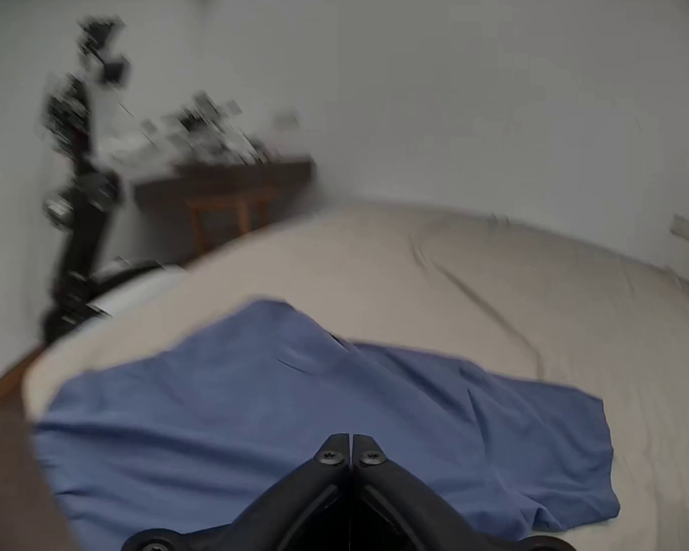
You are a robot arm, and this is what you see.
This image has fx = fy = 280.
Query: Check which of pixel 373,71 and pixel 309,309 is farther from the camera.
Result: The farther one is pixel 373,71.
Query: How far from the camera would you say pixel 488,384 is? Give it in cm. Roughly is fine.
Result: Roughly 30 cm.
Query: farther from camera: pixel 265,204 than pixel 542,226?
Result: Yes.
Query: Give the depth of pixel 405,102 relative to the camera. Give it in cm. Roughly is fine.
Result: I'd estimate 119 cm.
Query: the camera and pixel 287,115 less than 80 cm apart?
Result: No.
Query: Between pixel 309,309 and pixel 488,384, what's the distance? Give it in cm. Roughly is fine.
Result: 30 cm or so.
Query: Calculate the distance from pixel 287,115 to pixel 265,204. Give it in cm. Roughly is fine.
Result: ~55 cm
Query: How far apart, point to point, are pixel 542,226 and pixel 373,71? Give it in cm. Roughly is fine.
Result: The distance is about 109 cm.
